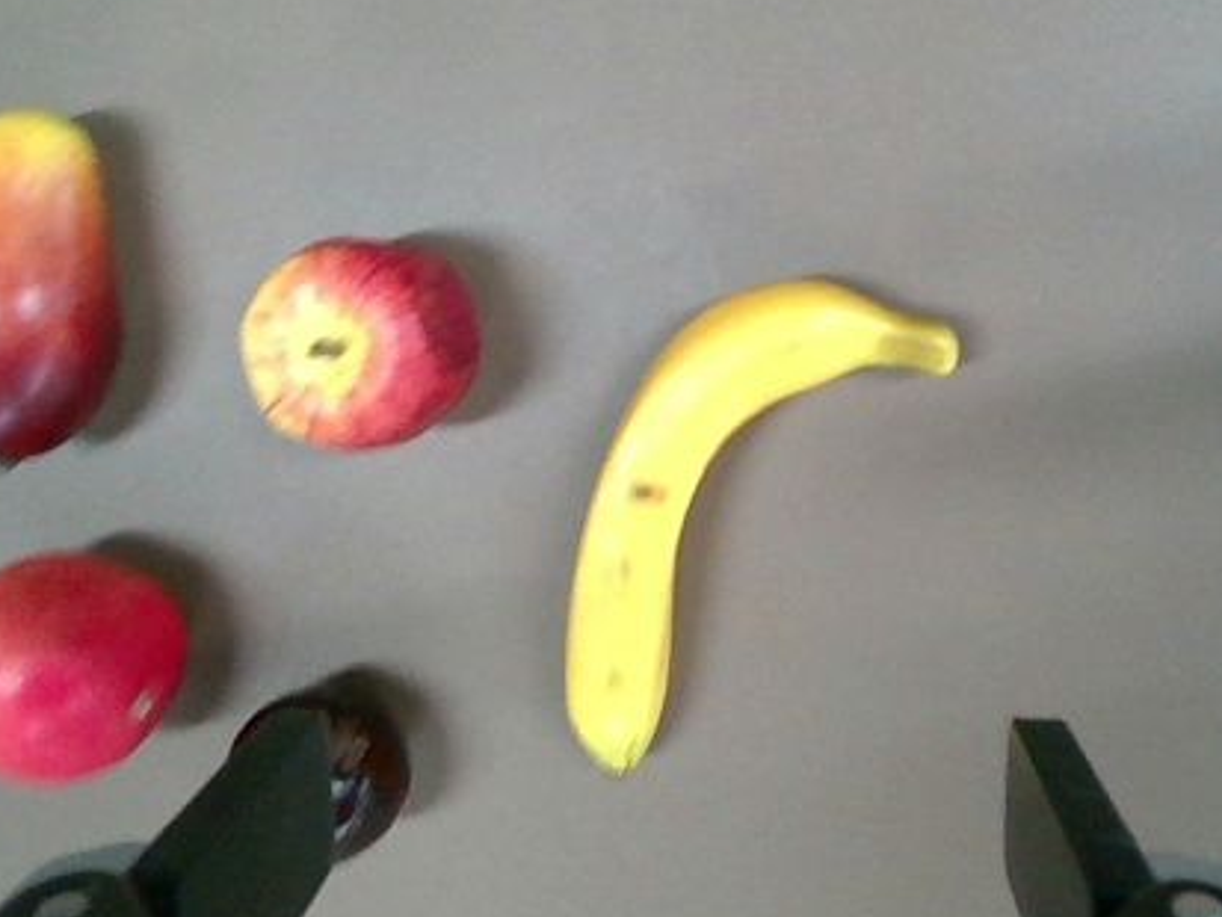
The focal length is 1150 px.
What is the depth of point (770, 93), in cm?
39.3
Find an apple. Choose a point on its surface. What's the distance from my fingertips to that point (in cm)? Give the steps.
Where the fingertips would meet: at (668, 777), depth ~ 16.4 cm
Apple: at (359, 338), depth ~ 35.1 cm
Forward = object depth - fingertip depth = 35.1 - 16.4 = 18.7 cm
Right of the fingertips ~ -10.6 cm
Down from the fingertips ~ -6.4 cm
Total distance = sqrt(forward**2 + right**2 + down**2) = sqrt(18.7**2 + (-10.6)**2 + (-6.4)**2) = 22.4 cm
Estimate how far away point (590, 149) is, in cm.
40.1
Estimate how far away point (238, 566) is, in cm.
43.0
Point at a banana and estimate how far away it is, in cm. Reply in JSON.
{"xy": [767, 344], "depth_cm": 36.6}
